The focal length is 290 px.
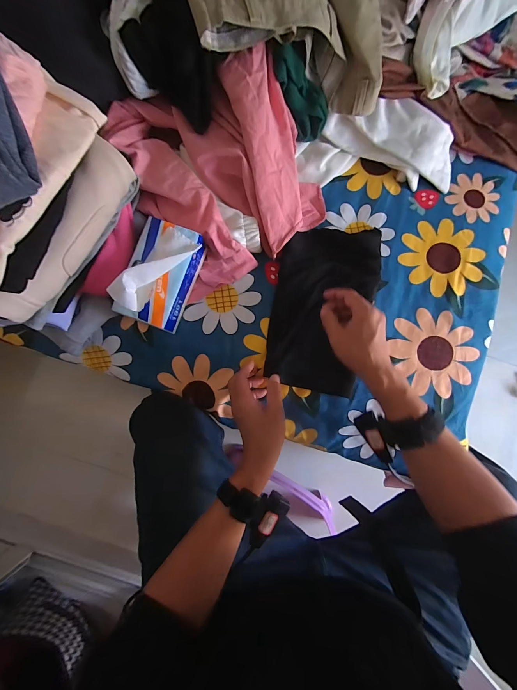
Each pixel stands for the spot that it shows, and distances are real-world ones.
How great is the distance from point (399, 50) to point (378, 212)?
27.1 cm

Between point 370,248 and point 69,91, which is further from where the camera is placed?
point 370,248

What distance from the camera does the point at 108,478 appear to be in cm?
105.4

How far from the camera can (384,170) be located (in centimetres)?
56.4

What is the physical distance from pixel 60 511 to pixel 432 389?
118.8cm

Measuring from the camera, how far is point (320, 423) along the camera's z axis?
505mm

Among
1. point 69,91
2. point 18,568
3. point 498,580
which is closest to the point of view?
point 498,580

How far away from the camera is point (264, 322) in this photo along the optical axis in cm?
49.3

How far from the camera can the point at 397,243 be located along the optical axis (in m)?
0.533

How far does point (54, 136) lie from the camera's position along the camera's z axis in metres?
0.328

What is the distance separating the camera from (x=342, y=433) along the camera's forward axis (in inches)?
20.04

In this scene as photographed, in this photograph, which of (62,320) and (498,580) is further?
(62,320)

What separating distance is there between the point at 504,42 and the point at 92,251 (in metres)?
0.923

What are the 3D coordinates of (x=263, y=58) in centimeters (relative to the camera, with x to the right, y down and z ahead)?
(0.8, -43.8, 43.6)

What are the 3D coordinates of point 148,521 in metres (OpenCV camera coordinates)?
(-0.173, 0.276, 0.447)

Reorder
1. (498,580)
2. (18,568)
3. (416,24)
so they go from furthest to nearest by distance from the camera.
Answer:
(18,568)
(416,24)
(498,580)

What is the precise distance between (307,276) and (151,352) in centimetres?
29.8

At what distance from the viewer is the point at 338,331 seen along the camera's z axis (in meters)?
0.410

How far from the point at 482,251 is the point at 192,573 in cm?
70.4

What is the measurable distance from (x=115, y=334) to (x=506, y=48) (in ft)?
3.145

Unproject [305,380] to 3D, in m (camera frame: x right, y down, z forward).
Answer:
(0.081, 0.061, 0.491)

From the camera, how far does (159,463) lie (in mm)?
478

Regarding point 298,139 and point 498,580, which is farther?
point 298,139
